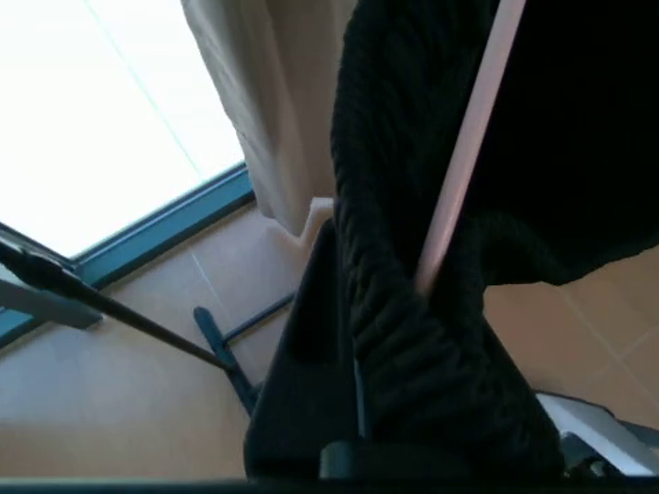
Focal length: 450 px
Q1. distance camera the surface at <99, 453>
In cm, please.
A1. 113.2 cm.

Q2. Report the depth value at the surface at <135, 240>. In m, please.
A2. 1.300 m.

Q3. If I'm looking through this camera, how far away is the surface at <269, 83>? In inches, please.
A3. 30.1 in.

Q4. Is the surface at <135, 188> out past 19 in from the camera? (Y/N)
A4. Y.

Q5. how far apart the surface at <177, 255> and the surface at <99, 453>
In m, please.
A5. 0.549 m.

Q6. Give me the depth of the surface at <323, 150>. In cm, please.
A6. 104.9 cm.

